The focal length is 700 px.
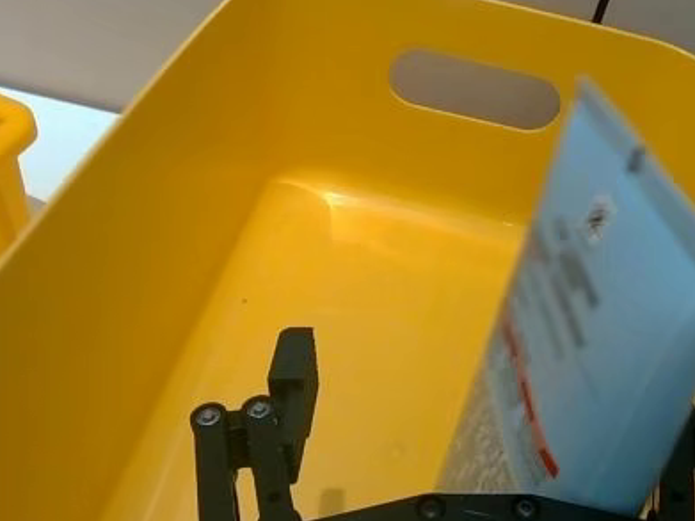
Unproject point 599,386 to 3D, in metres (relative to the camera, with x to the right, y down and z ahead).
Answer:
(0.043, 0.022, 0.118)

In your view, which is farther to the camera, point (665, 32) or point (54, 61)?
point (54, 61)

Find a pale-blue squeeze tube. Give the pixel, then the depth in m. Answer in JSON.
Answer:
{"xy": [612, 319], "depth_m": 0.114}

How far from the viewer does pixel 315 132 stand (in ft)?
1.13

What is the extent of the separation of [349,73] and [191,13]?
0.09m

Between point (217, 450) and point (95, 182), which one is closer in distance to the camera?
point (217, 450)

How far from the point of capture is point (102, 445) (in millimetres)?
237

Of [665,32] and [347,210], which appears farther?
[347,210]

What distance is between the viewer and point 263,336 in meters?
0.31

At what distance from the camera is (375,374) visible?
0.31 metres

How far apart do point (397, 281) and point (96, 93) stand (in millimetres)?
200

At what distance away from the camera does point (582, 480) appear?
4.98 inches

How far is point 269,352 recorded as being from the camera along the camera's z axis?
0.31 m

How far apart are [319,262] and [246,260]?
3.5cm

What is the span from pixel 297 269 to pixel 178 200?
0.09 m

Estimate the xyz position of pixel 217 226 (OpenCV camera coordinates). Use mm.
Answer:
(-55, -15, 307)

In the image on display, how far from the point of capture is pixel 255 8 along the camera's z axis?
28.3 cm

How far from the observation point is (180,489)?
10.35 inches
